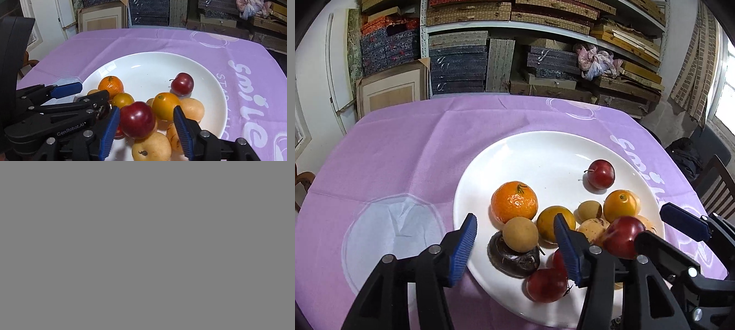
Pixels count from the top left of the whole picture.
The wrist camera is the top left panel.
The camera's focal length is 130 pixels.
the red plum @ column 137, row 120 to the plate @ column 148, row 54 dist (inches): 7.6
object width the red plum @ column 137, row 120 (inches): 1.6
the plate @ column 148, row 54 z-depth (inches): 11.5
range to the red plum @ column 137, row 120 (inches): 4.8
